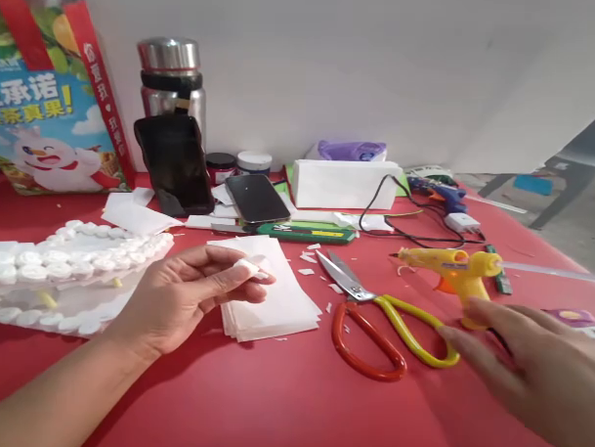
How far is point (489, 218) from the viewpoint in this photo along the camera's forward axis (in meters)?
0.548

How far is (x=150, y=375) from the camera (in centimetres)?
22.0

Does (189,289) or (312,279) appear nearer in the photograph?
(189,289)

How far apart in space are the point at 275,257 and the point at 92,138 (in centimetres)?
31.3

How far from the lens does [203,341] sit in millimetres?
260

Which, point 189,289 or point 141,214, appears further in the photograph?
point 141,214

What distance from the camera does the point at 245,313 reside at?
0.277 m

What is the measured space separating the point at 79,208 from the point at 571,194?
2297 mm

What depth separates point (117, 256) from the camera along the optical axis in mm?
279

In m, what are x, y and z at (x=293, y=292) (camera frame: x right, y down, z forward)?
(-0.005, 0.099, 0.321)

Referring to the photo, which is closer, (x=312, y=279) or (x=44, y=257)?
(x=44, y=257)

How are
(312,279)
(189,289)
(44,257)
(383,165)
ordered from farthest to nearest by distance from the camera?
(383,165)
(312,279)
(44,257)
(189,289)

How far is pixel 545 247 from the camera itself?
512 mm

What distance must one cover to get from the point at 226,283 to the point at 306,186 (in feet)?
1.006

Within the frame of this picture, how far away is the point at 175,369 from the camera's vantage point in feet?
0.755

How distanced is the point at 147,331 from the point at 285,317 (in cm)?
14.0

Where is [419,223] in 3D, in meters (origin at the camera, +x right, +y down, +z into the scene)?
(0.183, 0.005, 0.515)

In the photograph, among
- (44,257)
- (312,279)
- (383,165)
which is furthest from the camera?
(383,165)

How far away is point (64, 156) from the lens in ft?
1.240

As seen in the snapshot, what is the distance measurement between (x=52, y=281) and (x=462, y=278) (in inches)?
15.44

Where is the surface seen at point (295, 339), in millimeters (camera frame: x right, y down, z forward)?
(-1, 151, 283)

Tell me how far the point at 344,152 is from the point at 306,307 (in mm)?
370

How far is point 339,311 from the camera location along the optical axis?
1.058ft
